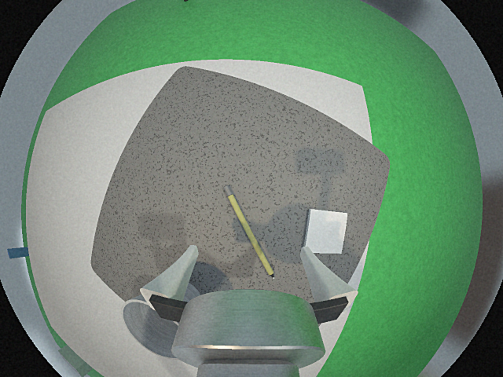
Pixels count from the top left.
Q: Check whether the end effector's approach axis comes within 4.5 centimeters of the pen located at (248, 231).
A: yes
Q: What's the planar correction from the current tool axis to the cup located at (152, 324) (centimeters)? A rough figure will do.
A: The gripper is lined up with the cup located at (152, 324) once it moves 13 centimeters left and 12 centimeters down.
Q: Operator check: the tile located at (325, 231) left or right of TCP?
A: The tile located at (325, 231) lies to the gripper's right.
